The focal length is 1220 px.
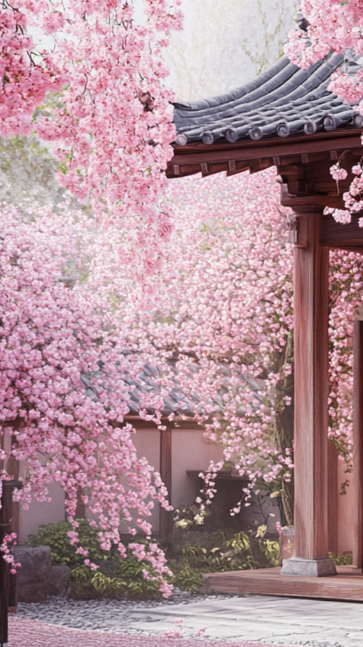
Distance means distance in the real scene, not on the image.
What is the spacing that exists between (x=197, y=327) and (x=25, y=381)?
6.57 metres

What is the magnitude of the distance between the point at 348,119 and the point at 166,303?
5.16 metres

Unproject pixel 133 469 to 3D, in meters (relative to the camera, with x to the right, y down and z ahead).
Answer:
(-0.27, 0.81, 6.77)

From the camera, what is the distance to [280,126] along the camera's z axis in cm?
903

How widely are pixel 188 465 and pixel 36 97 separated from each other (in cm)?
1079

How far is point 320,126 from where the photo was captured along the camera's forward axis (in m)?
8.84

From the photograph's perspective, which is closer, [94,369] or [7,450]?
[94,369]

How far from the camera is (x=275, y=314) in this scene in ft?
43.0

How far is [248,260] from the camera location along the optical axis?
1326cm

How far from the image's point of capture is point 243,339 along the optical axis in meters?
13.0

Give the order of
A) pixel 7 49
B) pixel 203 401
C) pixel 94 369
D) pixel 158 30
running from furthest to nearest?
pixel 203 401 > pixel 94 369 > pixel 158 30 > pixel 7 49

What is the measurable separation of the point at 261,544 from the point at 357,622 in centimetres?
504

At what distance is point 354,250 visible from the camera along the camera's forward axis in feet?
35.2

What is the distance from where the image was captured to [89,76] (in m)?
5.43

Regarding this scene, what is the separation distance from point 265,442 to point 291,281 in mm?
1742

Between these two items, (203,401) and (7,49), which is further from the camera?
(203,401)

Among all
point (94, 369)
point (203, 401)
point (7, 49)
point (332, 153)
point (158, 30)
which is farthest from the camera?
point (203, 401)

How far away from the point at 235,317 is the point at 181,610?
401 cm

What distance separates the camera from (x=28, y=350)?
6.65 m

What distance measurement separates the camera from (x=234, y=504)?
1449cm

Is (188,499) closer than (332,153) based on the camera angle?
No

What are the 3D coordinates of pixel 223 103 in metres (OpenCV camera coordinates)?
(0.36, -1.87, 10.63)

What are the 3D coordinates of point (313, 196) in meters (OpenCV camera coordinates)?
(1.09, -1.04, 10.09)
